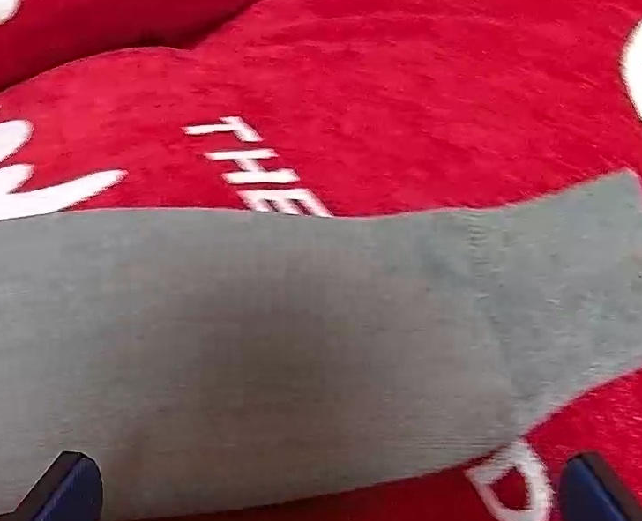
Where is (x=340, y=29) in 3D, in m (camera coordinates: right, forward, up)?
(0.012, 0.320, 0.145)

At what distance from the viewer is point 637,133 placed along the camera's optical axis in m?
0.214

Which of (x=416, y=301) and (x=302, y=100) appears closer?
(x=416, y=301)

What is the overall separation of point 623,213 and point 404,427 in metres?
0.117

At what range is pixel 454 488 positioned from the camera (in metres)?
0.148

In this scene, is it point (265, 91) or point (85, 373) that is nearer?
point (85, 373)

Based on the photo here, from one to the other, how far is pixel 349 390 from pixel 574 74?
0.661 feet

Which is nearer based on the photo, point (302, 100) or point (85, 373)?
point (85, 373)

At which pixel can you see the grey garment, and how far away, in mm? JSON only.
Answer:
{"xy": [183, 346], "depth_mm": 167}

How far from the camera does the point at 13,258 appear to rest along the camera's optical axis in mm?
191

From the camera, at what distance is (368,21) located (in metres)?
0.318

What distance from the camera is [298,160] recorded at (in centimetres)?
26.6

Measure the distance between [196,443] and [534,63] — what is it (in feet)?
0.795

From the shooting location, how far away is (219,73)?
12.98 inches

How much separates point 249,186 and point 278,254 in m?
0.057

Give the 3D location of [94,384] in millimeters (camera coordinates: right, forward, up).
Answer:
(-70, 155, -38)

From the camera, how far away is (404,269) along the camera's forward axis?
0.197 metres

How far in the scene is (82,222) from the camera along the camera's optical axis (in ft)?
0.668
